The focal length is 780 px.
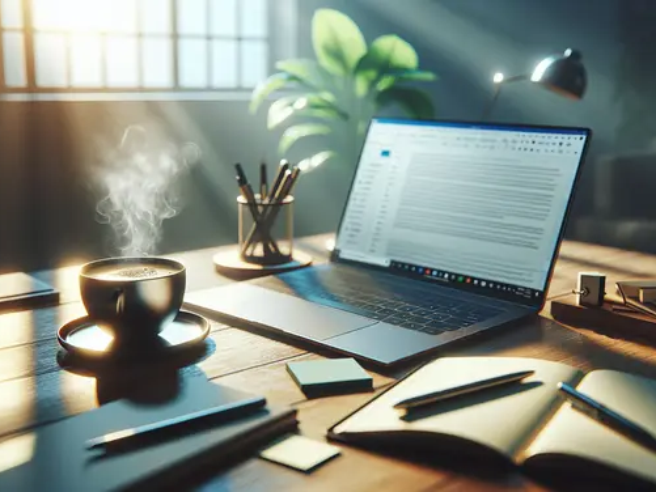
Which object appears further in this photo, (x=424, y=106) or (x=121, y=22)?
(x=121, y=22)

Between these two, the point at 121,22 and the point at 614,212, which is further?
the point at 121,22

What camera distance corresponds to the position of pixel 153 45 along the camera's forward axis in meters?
4.24

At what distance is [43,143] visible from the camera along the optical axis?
358cm

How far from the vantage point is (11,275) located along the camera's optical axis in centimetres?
124

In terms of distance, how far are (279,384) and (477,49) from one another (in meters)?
3.33

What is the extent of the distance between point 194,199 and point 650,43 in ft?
7.50

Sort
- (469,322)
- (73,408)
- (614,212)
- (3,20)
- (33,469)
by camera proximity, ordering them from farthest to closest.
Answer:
1. (3,20)
2. (614,212)
3. (469,322)
4. (73,408)
5. (33,469)

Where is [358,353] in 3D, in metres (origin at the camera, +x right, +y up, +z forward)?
(0.03, -0.12, 0.87)

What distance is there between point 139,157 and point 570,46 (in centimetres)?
231

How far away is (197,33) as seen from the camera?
4382 millimetres

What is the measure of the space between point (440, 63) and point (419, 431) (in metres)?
3.64

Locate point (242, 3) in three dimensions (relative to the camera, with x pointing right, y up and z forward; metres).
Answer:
(-0.49, 1.39, 4.51)

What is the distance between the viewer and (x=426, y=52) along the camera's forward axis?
4.15 meters

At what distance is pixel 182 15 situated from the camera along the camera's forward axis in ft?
14.1

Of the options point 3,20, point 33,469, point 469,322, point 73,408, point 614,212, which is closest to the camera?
point 33,469

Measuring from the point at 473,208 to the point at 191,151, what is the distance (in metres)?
3.05

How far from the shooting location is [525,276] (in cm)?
110

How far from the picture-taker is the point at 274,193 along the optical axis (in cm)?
140

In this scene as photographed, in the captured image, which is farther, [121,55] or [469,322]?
[121,55]

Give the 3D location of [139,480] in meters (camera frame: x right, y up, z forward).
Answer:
(-0.13, -0.17, 0.56)

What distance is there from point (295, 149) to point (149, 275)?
11.9ft

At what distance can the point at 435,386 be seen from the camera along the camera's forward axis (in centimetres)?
74
